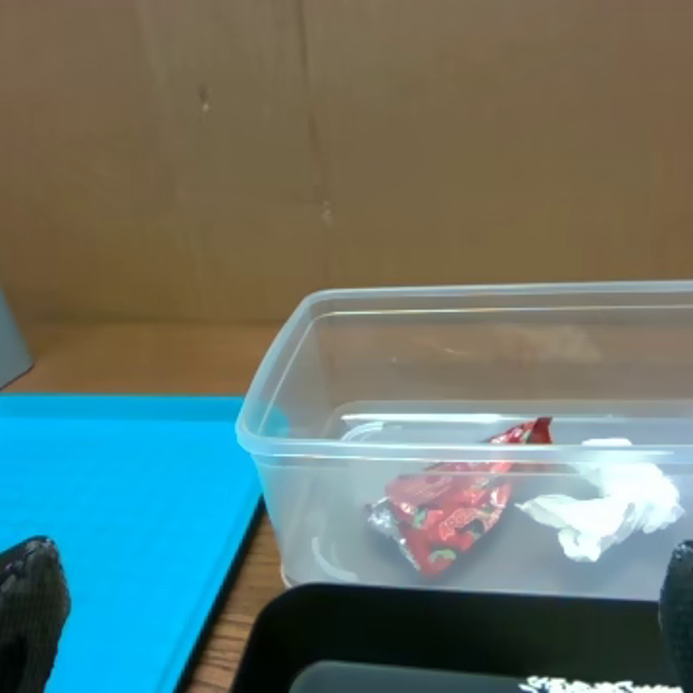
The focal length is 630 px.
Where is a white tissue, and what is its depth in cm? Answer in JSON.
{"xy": [593, 522], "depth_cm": 27.4}
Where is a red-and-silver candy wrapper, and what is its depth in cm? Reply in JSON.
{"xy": [439, 509], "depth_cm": 28.0}
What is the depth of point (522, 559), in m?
0.291
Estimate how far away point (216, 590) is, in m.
0.319
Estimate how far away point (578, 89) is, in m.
0.523
